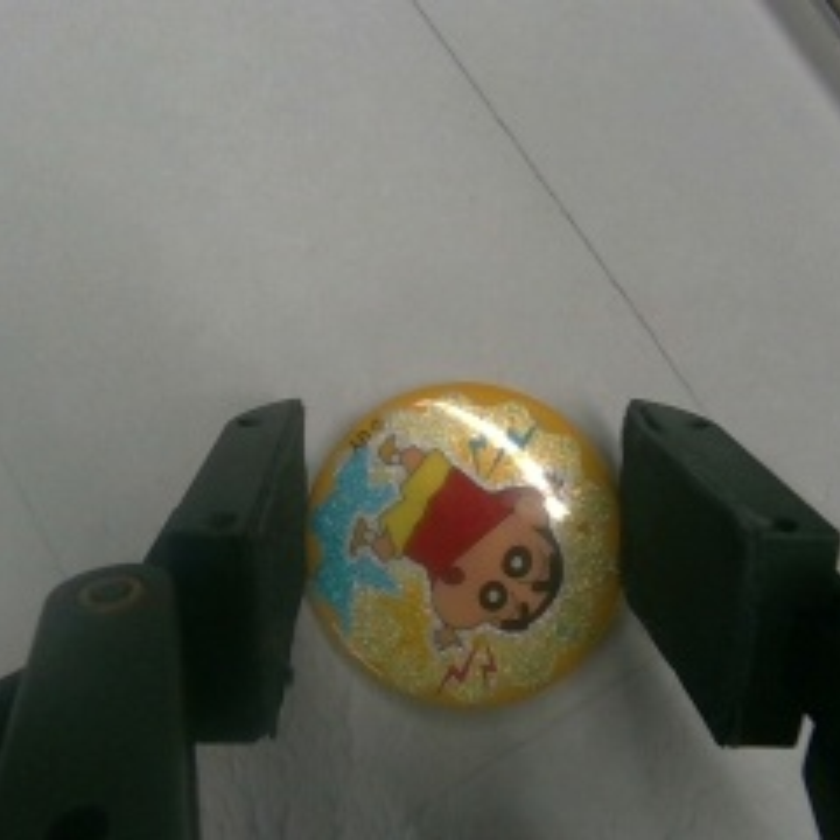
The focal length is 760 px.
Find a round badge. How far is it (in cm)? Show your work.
Location: (463, 533)
Opposite edges: (463, 386), (463, 705)
Span in pixels = 705 − 386 = 319 px
Physical span ≈ 3.7 cm
Depth = focal length × physical span ÷ span in pixels = 760 × 3.7 ÷ 319 = 8.8 cm
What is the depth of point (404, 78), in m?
0.123
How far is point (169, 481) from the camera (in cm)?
11.1
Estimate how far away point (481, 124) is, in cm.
12.1
